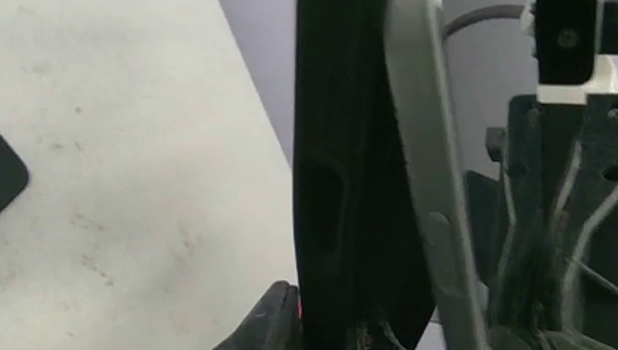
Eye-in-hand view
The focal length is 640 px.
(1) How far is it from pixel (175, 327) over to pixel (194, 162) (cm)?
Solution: 16.2
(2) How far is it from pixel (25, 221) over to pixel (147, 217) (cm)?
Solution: 11.3
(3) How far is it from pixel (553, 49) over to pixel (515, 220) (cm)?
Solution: 10.9
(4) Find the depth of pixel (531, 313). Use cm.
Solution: 16.2
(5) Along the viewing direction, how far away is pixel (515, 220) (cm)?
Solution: 19.5
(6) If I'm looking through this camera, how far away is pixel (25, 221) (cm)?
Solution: 38.3
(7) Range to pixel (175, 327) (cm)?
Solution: 46.7
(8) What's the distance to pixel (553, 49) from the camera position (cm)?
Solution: 27.1
